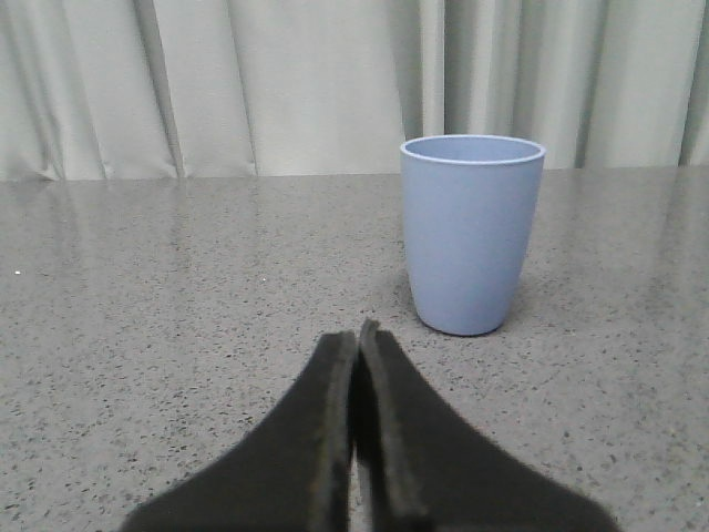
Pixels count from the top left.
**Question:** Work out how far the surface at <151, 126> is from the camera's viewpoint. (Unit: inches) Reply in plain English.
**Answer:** The camera sees the surface at <151, 126> at a depth of 25.2 in.

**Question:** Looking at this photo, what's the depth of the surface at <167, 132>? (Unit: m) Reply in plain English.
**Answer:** From the viewpoint of this photo, the surface at <167, 132> is 0.649 m away.

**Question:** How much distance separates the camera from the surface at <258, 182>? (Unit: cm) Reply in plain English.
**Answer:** Looking through the camera, the surface at <258, 182> is about 65.0 cm away.

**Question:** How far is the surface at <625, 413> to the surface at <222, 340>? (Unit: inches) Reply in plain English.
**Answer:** In the real scene, the surface at <625, 413> and the surface at <222, 340> are separated by 8.3 in, point to point.

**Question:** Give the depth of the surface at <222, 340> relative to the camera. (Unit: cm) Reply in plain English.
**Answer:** The camera is separated from the surface at <222, 340> by 31.5 cm.

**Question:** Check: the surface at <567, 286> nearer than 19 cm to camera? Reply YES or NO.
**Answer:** NO

